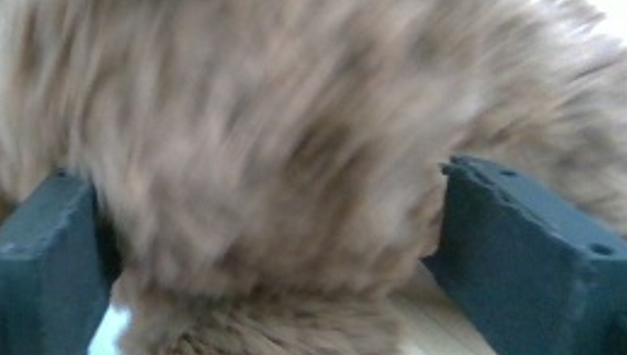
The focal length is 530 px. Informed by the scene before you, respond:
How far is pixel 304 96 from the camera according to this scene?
77 mm

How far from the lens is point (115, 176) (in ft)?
0.250

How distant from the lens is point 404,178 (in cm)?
8.5

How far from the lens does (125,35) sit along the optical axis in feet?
0.234

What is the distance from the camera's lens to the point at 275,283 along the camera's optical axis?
84 mm

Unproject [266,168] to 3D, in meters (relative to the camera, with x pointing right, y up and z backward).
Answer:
(-0.007, 0.001, -0.078)

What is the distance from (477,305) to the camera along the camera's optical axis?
0.288 ft

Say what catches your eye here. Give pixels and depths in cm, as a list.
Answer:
- bear (229,88): 7.4 cm

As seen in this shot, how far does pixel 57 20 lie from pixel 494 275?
0.075 metres

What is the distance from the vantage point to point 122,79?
0.073m

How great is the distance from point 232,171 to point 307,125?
0.013 metres

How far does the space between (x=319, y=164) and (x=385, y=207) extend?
1.3 centimetres

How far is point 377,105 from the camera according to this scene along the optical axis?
81 mm

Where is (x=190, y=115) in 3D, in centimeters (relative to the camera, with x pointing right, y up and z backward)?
(-1.8, 0.9, -7.4)
